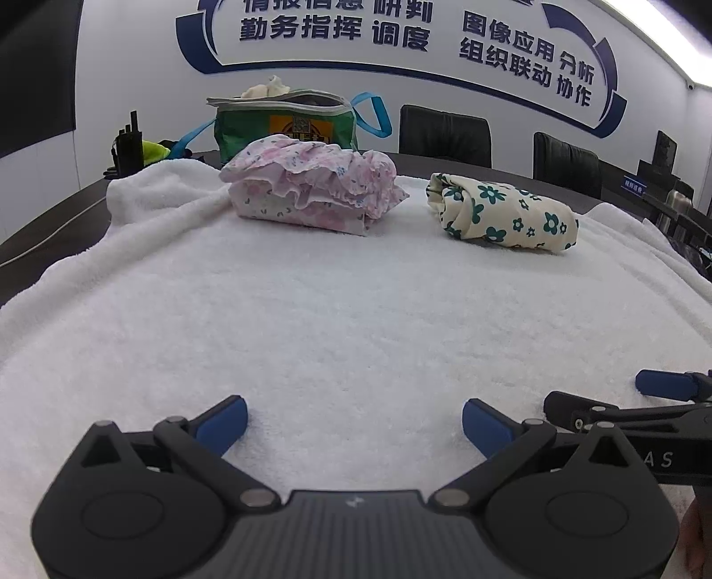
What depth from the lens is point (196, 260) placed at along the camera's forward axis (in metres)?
0.26

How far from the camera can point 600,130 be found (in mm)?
2068

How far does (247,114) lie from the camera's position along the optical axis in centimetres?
49.1

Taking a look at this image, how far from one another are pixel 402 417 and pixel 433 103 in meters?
2.58

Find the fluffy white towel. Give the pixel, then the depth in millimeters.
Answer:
(356,321), 210 millimeters

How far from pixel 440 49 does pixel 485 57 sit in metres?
0.37

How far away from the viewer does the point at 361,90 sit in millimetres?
1957

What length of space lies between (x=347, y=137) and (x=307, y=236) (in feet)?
1.16

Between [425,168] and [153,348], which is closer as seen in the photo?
[153,348]

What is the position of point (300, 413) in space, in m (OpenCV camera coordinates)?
(-0.026, 0.041, 0.150)

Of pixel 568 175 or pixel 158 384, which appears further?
pixel 568 175

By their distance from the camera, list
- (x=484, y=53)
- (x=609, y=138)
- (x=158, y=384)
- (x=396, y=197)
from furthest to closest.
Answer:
(x=609, y=138) > (x=484, y=53) > (x=396, y=197) > (x=158, y=384)

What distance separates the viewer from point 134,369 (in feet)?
0.51

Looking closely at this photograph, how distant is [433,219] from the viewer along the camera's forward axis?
382 mm

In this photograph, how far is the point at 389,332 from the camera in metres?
0.20

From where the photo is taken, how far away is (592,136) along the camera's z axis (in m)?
2.12

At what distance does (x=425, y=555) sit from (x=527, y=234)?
354mm

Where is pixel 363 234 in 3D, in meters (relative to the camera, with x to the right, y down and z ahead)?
(0.007, -0.087, 0.319)
